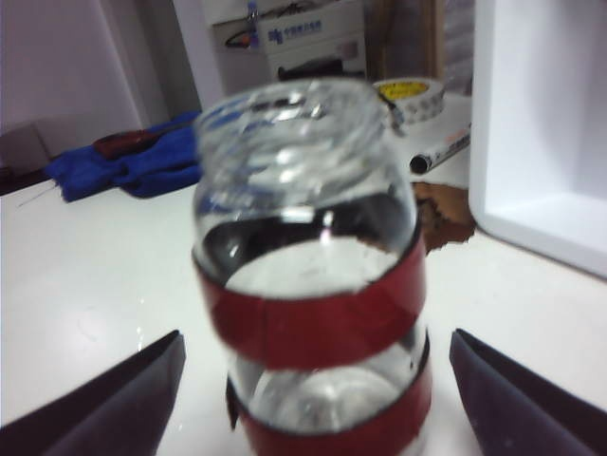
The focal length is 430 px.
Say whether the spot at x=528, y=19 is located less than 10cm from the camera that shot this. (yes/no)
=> no
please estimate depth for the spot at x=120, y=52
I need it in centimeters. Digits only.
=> 335.6
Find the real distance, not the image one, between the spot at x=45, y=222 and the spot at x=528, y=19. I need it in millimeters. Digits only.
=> 422
